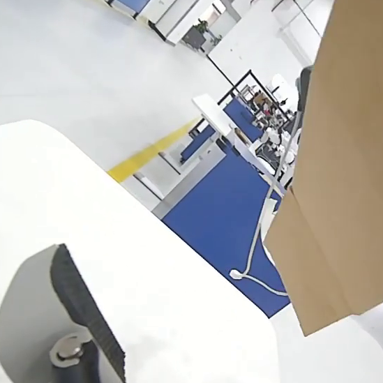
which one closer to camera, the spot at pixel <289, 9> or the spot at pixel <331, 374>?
The spot at pixel <331, 374>
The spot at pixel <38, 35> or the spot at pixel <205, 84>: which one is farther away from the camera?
The spot at pixel <205, 84>
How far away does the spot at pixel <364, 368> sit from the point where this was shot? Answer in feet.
10.5 ft
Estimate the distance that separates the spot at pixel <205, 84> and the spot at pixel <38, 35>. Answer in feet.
12.4 ft
